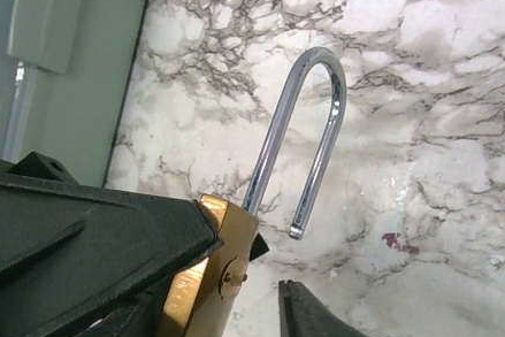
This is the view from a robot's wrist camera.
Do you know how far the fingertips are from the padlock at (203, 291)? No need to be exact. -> About 1 in from the padlock at (203, 291).
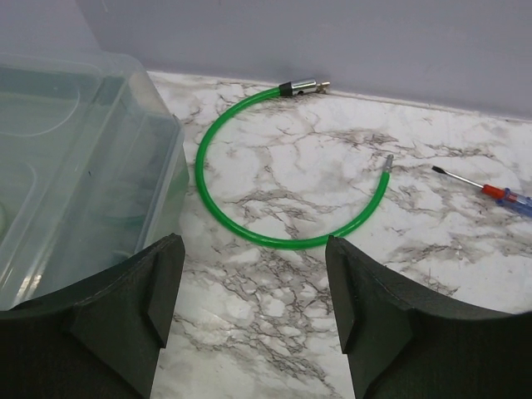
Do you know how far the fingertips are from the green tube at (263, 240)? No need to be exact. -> About 11 in from the green tube at (263, 240).
